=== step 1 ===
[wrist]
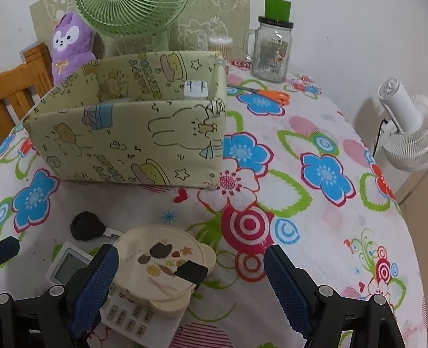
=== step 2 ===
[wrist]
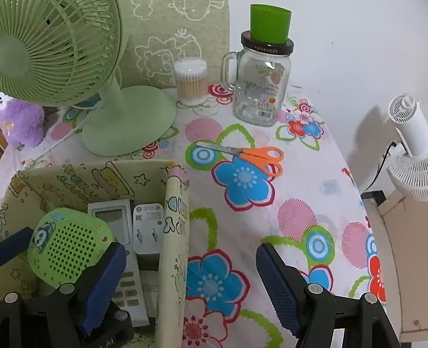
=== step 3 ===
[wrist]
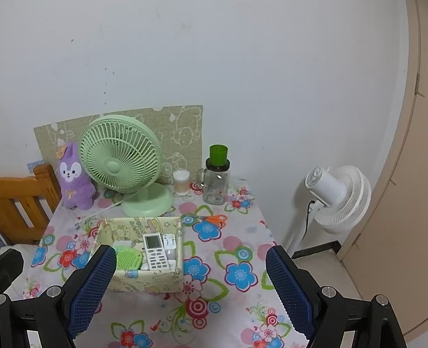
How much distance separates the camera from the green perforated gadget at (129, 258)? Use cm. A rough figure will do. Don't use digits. forty-two centimetres
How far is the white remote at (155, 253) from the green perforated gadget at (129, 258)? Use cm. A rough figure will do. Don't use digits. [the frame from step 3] six centimetres
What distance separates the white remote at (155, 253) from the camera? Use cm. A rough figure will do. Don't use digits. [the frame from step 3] forty-four centimetres
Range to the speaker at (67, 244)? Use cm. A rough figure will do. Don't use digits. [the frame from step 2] fourteen centimetres
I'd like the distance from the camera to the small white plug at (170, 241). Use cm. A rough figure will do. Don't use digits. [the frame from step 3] forty-seven centimetres
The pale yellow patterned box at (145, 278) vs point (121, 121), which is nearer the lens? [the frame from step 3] the pale yellow patterned box at (145, 278)
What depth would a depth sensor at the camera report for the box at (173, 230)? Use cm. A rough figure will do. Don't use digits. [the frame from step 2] thirteen centimetres
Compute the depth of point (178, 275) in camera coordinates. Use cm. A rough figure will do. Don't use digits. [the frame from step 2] thirteen centimetres
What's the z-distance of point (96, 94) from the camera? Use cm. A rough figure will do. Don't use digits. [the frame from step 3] fifty-four centimetres
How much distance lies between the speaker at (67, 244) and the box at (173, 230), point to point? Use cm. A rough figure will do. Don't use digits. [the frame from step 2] ten centimetres
